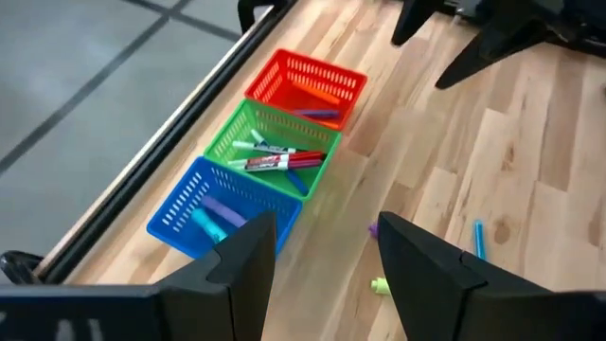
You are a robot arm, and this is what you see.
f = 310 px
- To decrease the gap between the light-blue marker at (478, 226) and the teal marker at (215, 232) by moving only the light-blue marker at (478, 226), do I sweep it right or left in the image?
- left
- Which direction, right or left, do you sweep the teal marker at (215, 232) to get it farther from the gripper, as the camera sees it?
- left
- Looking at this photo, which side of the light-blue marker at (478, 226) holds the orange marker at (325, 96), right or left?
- left
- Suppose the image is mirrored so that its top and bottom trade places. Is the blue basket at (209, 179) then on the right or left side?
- left
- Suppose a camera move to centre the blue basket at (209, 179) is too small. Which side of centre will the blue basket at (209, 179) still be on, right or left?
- left
